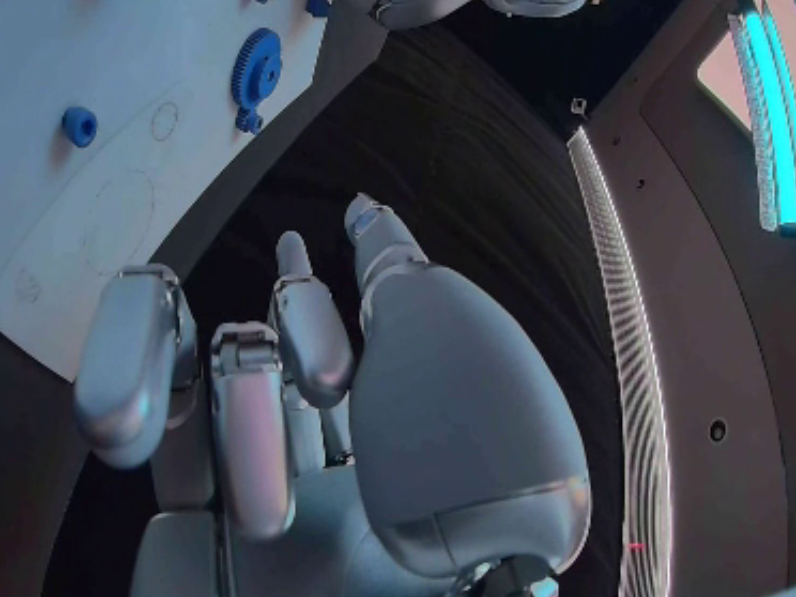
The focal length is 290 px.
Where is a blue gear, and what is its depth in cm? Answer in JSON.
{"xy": [259, 65], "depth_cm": 19.9}
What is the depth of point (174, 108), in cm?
15.0
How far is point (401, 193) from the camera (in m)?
0.960
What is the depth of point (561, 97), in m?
2.086
